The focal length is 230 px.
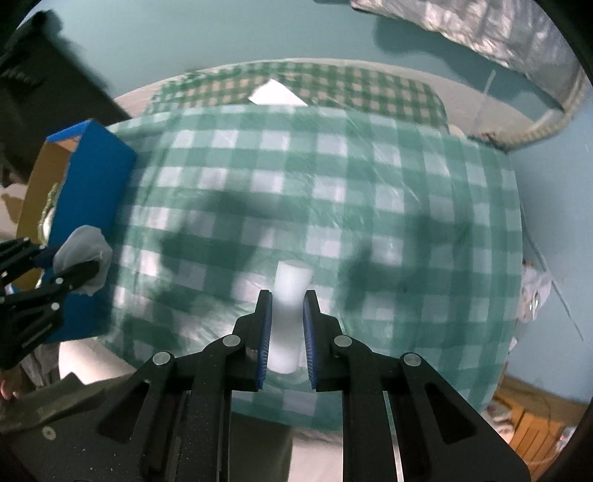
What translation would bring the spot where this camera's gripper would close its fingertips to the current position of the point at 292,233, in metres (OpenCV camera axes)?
(0.005, -0.043, 0.108)

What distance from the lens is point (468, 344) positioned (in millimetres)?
185

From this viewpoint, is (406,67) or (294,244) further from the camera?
(406,67)

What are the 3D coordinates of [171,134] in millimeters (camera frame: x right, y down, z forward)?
(-173, -158, 285)

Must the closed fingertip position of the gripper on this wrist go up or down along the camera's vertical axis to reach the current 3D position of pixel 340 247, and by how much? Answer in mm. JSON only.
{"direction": "up", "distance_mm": 28}

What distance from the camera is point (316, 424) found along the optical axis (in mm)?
191

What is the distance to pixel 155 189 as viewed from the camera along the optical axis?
27.0 cm

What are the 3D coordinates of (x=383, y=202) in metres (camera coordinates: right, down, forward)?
(0.104, -0.041, 0.231)

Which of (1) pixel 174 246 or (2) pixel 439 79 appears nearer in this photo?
(1) pixel 174 246

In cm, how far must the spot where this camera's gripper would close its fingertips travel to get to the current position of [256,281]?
10.8

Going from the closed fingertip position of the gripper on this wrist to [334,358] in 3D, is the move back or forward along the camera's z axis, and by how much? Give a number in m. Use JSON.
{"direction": "back", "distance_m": 0.061}

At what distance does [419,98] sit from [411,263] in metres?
0.711

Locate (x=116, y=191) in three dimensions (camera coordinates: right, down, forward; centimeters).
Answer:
(-25.3, -7.2, 26.5)

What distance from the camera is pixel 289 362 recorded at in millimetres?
116

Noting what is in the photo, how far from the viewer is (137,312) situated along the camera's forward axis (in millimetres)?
240

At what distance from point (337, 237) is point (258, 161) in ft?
0.416

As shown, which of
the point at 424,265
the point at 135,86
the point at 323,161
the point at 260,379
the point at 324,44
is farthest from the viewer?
the point at 135,86

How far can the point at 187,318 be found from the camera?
0.233 m

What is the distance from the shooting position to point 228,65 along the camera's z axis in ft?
2.188

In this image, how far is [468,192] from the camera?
0.714 ft

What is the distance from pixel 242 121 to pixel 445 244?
29.4cm

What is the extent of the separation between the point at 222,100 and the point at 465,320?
0.904 meters

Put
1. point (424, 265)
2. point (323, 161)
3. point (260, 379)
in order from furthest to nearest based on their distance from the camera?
point (323, 161), point (424, 265), point (260, 379)

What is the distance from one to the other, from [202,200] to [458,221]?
30.7cm

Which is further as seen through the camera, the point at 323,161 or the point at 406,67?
the point at 406,67

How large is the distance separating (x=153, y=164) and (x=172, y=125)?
6.8 centimetres

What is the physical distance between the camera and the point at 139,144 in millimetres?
293
